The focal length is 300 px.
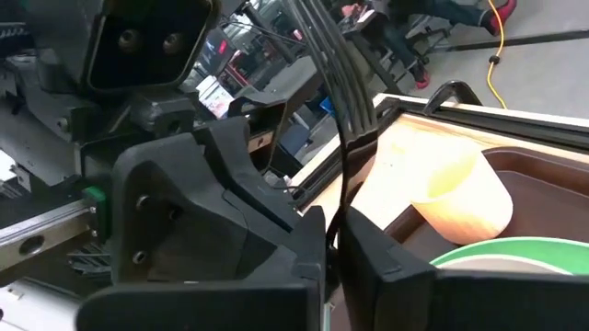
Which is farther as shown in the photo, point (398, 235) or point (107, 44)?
point (398, 235)

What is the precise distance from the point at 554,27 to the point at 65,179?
275.0cm

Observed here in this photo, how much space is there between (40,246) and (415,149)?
1.669 ft

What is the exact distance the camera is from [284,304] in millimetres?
34

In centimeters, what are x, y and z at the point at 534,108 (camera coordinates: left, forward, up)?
(-127.2, 159.3, 31.4)

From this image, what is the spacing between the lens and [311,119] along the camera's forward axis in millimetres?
3454

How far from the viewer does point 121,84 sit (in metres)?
0.118

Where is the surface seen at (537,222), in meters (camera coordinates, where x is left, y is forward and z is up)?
(-0.232, 0.286, -0.056)

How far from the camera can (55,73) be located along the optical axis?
0.113 meters

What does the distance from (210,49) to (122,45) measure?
38.88 inches

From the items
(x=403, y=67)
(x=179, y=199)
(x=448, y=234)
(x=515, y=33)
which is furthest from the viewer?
(x=403, y=67)

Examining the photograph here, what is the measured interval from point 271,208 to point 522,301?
0.088 metres

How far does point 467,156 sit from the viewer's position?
0.293 m

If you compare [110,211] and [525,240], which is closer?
[110,211]

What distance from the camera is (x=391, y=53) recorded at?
3.091 m

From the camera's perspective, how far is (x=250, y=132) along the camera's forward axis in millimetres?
185

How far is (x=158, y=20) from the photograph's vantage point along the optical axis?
112 millimetres
